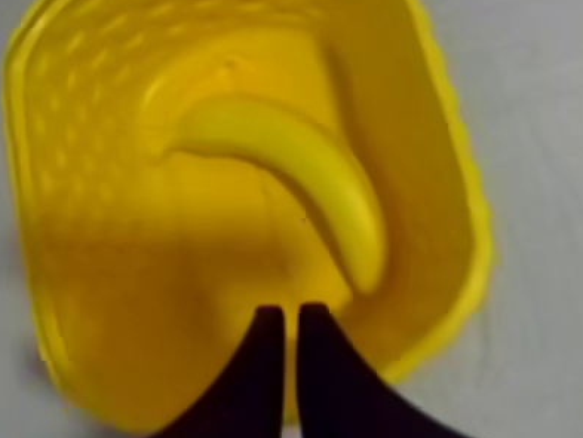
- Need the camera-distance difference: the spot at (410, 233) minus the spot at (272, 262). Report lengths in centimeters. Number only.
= -4.3
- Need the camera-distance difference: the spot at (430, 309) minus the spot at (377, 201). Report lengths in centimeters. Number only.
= -9.1
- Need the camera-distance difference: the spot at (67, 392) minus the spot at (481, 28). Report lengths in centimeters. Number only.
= -12.0
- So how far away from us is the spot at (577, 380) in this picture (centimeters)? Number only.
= 29.5
